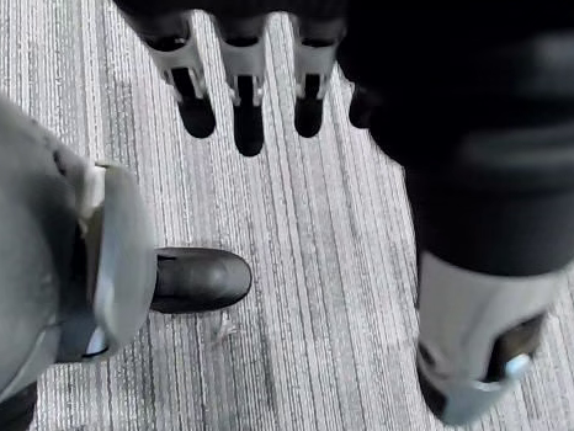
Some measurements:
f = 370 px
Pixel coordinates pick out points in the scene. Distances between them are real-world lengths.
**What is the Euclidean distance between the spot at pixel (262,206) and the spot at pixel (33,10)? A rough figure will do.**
34 cm

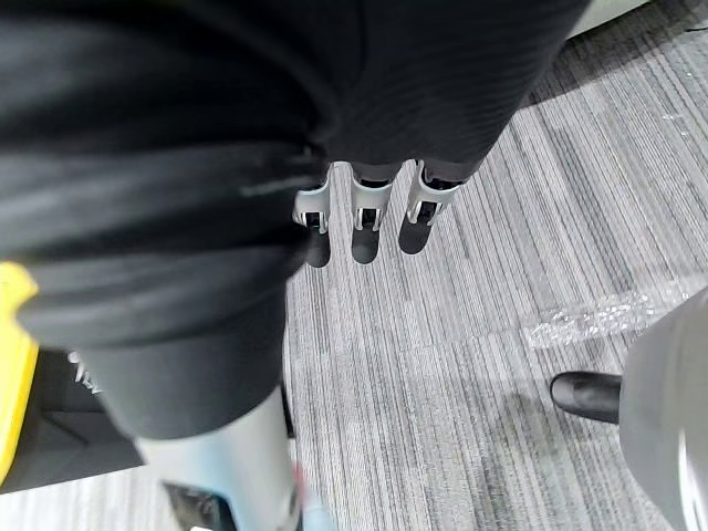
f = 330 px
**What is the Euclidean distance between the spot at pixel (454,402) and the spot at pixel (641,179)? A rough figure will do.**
45 cm

